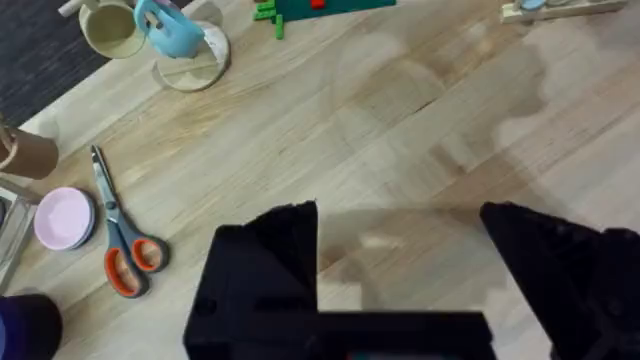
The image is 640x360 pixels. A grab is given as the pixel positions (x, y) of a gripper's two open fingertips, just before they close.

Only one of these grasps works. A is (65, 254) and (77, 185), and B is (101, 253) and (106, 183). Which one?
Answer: A

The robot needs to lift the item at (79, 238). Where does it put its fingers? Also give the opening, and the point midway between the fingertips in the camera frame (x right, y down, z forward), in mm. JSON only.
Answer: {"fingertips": [[64, 254], [79, 185]], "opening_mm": 90, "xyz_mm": [-319, 46, 475]}

